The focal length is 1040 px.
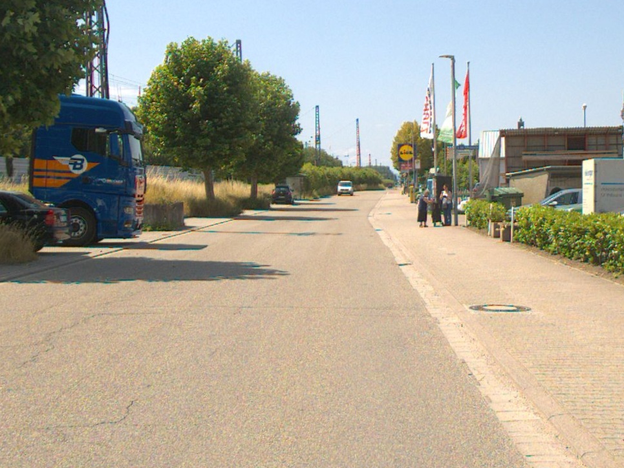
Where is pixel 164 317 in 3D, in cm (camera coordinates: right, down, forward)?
(-176, 94, 1266)

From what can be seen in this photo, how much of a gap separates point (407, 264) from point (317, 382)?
43.9 ft

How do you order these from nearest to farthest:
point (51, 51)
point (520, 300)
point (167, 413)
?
1. point (167, 413)
2. point (520, 300)
3. point (51, 51)

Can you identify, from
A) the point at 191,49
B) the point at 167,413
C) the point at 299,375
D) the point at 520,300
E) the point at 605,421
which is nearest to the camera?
the point at 605,421

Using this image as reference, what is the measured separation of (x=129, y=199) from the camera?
2749cm

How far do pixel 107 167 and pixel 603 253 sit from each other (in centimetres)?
1327

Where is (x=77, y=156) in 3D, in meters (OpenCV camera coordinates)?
(-6.07, -1.94, 27.39)

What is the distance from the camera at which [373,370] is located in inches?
354

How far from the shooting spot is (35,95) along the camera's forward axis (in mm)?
21277

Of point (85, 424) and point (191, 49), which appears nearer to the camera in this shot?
point (85, 424)

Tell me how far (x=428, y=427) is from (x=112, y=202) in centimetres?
2164

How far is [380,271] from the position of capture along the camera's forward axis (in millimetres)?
19505

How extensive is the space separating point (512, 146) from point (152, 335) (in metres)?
64.7

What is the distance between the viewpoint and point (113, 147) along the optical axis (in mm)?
27122

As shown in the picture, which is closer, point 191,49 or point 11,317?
point 11,317

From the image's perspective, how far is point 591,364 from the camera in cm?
888

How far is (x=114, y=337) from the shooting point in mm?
10899

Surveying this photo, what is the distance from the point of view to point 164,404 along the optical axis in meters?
7.56

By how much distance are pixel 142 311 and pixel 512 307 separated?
183 inches

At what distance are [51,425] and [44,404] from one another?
30.5 inches

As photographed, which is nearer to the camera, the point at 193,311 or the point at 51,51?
the point at 193,311

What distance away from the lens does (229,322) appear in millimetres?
12127

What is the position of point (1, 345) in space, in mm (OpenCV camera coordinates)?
(-3024, 1035, 10400)
